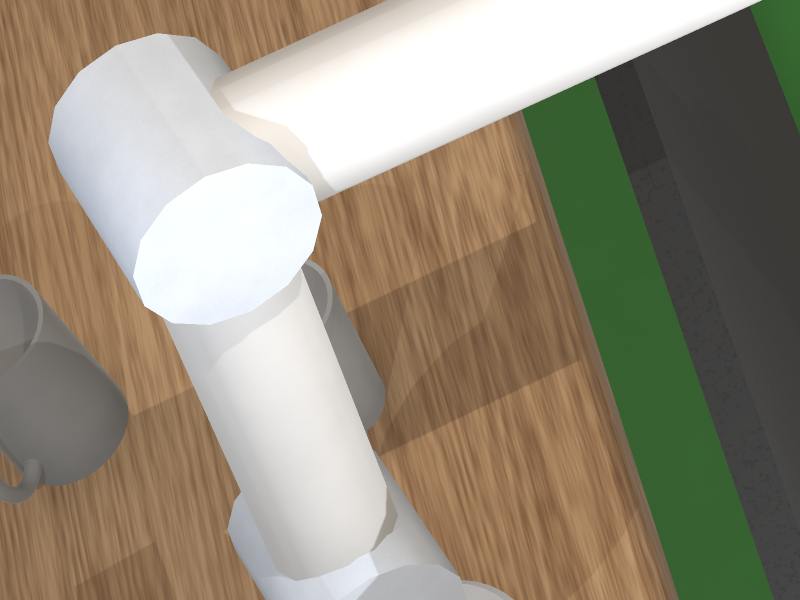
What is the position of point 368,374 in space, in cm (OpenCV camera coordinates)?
(-1.8, 4.2, 185.0)

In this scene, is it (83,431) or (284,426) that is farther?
(83,431)

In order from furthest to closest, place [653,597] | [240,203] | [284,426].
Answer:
[653,597], [284,426], [240,203]

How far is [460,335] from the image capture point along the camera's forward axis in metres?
1.882

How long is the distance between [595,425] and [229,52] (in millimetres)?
401

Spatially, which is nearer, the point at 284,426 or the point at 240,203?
the point at 240,203

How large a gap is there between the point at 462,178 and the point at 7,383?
297 millimetres

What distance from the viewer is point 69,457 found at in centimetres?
191.3

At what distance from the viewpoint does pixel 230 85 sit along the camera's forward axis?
4.553 ft

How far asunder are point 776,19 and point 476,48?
174.2cm

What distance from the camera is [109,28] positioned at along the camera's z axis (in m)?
2.121

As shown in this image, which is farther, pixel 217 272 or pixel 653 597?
pixel 653 597

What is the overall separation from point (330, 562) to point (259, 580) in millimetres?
61

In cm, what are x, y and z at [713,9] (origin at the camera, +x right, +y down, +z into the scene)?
(13.1, -12.1, 138.5)

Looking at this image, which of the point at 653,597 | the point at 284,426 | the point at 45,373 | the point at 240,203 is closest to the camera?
the point at 240,203

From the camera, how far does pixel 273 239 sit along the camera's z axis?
4.559 feet

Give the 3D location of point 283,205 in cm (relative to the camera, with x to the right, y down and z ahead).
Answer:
(-4.8, -3.9, 137.9)

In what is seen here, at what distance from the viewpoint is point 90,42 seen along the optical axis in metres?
2.120

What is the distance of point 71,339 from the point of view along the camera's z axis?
1.891m

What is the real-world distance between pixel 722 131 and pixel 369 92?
65.9 cm

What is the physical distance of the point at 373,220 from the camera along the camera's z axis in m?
1.952

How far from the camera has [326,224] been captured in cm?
196.4

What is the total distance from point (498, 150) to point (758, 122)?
52.1 cm
